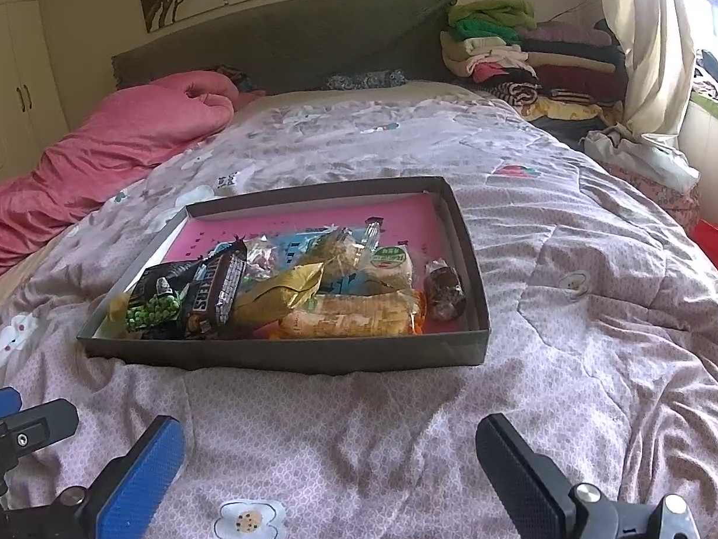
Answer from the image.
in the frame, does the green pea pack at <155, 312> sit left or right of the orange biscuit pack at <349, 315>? left
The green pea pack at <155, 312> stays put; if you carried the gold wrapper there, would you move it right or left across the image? left
